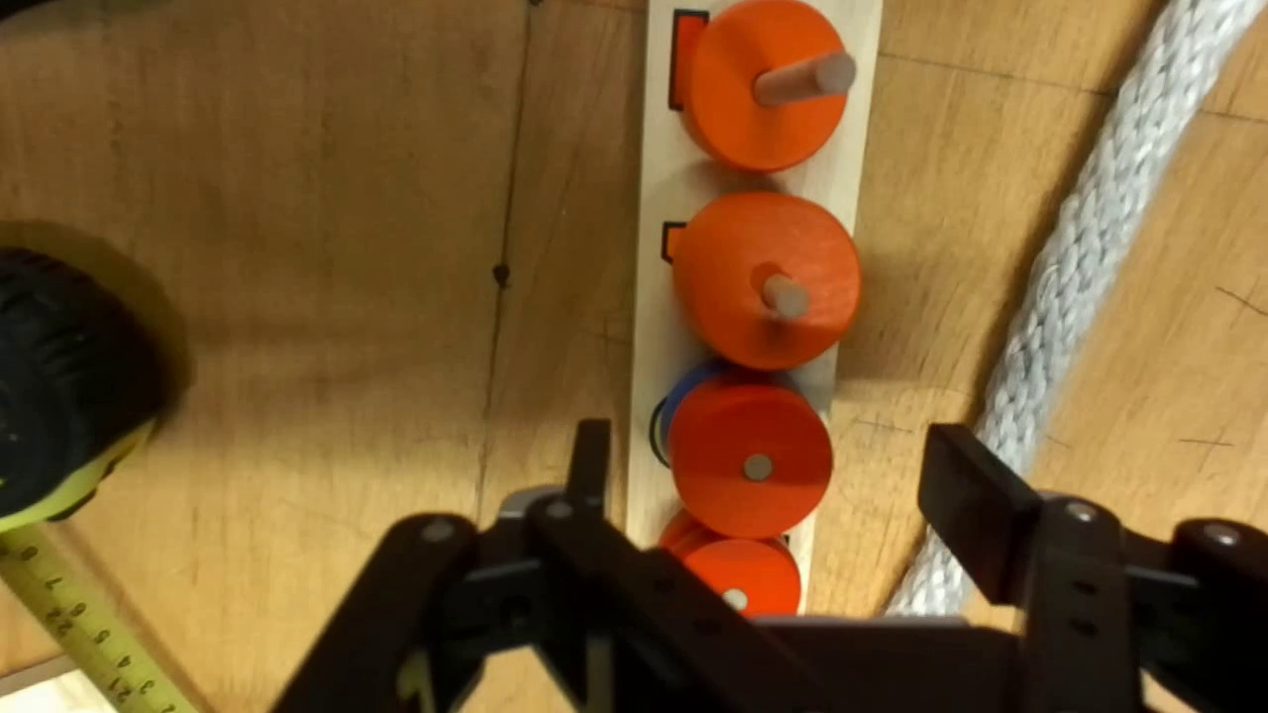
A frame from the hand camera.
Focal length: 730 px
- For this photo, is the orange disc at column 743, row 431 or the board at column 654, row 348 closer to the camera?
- The orange disc is nearer.
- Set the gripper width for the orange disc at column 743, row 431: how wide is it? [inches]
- It measures about 1.4 in.
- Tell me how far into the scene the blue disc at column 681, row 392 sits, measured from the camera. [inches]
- The blue disc at column 681, row 392 sits about 7.1 in away.
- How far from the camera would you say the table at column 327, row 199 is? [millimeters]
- Around 177 mm.
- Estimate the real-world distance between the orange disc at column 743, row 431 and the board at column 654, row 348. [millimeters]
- Close to 39 mm.
